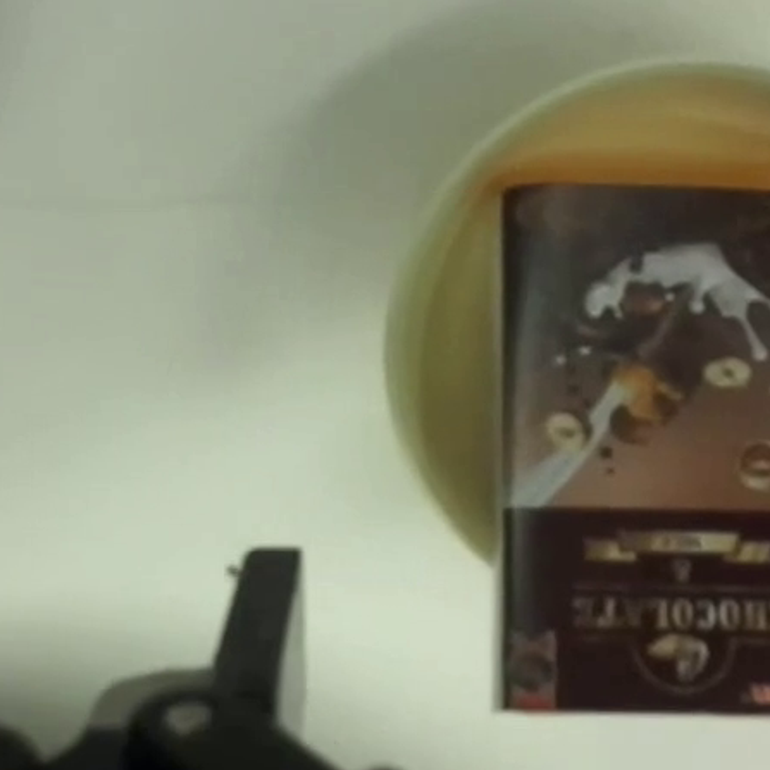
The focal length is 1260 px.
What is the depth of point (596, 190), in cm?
17.3
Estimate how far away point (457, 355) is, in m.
0.181
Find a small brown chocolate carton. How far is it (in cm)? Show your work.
Position in the image: (684, 579)
Edges: (685, 188), (685, 710)
Size in the image = 710 - 188 = 522 px
Physical size ~ 6.9 cm
Depth = focal length * physical size / size in the image = 1260 * 6.9 / 522 = 16.7 cm
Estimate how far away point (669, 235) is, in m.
0.170
